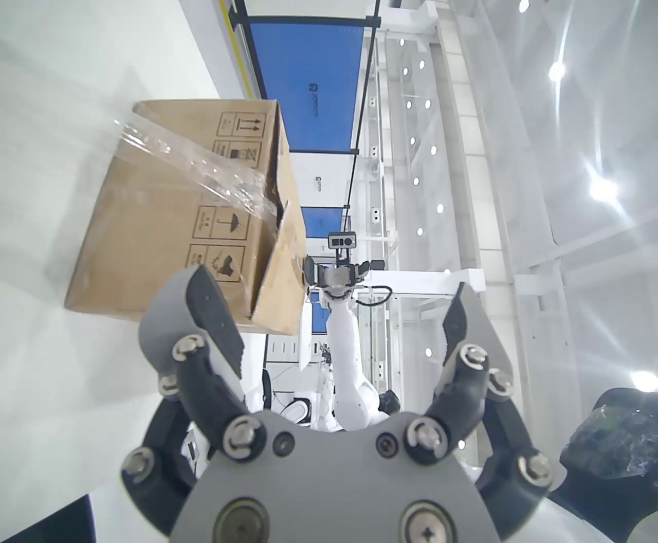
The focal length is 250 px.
distance from camera to the spot at (538, 106) (centimeters)? Answer in a sentence. -> I'd estimate 460 cm.
Does the spot at (320, 115) lie beyond 140 cm of the camera? -> yes
How far away from the viewer does the spot at (477, 203) sit (centimeters)? Tell me briefly. -> 608 cm from the camera.
How far is the spot at (401, 259) from where the picture was taken (centimeters)? Tell me briefly. -> Around 688 cm.
How far into the scene is the spot at (289, 28), counting from the camera (centimeters)? Answer in a sentence. -> That's 189 cm.
Work out how far the spot at (512, 442) is from the camera's viewpoint. [centimeters] Tell me briefly. -> About 7 cm.
Is the spot at (526, 107) at less than 900 cm from the camera? -> yes
